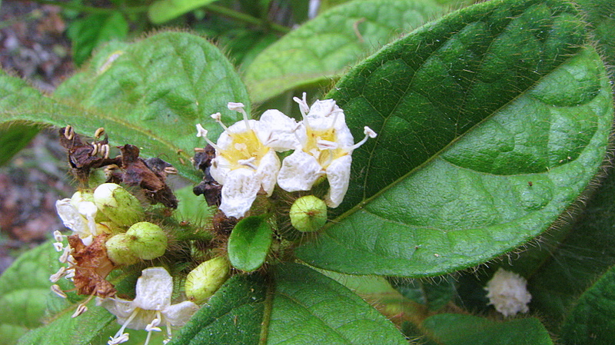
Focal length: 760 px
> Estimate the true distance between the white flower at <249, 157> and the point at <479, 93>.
3 centimeters.
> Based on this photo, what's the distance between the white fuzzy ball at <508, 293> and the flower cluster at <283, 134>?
6 centimeters.
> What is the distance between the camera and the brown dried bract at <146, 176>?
10 centimeters.
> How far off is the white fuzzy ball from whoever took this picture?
13 centimeters.
